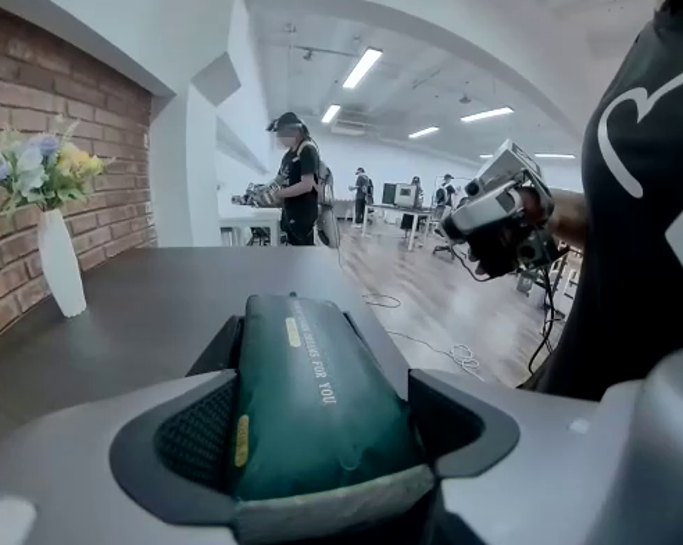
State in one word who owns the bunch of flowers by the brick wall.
Unknown

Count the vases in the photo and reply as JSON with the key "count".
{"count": 1}

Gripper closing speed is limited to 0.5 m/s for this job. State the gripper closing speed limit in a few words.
0.5 m/s

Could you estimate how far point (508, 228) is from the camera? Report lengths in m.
0.171 meters

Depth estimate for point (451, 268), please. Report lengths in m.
3.288 meters

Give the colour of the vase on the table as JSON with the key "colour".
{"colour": "white"}

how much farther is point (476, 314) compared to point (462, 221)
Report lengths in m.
1.818 meters

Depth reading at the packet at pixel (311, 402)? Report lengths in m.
0.078 meters

